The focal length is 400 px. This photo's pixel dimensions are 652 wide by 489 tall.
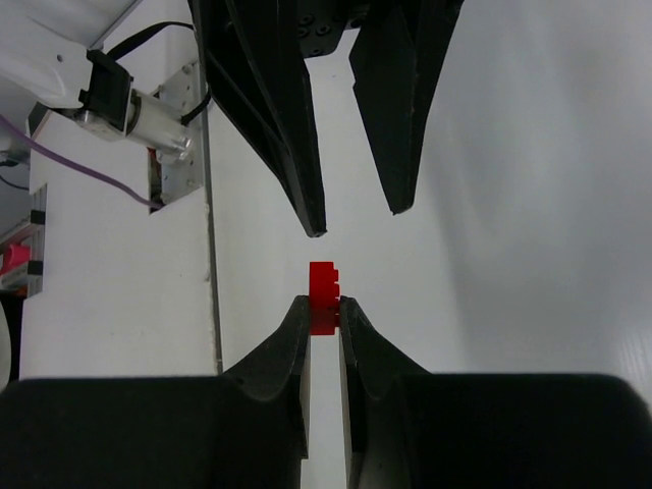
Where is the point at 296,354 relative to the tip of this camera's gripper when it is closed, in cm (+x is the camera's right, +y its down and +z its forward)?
(-0.6, 0.3, -5.5)

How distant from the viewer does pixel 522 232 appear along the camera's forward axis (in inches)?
11.92

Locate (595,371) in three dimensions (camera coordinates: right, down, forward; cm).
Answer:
(17.6, 8.2, 26.6)

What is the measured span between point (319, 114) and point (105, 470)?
0.436m

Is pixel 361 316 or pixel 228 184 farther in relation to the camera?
pixel 228 184

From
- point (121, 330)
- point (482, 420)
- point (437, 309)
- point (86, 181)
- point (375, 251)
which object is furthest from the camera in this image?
point (86, 181)

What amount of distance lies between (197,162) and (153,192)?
0.338 feet

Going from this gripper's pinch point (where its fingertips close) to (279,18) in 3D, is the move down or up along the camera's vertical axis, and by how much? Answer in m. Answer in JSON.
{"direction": "up", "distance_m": 0.087}

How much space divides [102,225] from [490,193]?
632 millimetres

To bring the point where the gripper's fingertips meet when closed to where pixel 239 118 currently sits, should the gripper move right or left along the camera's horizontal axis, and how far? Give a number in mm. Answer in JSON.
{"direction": "left", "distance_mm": 36}

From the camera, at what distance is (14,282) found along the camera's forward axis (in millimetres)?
839

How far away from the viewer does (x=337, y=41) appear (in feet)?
0.580

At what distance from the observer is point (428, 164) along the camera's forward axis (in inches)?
13.92

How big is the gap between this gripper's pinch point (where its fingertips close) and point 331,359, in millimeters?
251

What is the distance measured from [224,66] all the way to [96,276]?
2.102 feet

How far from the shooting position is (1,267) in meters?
0.895

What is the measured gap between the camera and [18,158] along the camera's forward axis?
1.157 m

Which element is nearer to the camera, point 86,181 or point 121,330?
point 121,330

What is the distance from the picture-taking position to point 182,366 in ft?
1.663

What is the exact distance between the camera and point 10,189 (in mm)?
1184

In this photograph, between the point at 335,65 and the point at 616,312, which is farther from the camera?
the point at 335,65

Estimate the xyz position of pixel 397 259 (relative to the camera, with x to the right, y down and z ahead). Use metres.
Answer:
(0.057, 0.009, 0.359)

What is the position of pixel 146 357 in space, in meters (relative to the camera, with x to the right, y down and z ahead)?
(-0.261, 0.150, 0.555)

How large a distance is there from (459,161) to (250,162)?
26.0 cm

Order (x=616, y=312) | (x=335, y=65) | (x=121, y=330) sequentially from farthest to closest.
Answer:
(x=121, y=330) > (x=335, y=65) > (x=616, y=312)

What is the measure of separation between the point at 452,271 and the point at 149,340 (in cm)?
43.6

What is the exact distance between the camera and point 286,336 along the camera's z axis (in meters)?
0.105
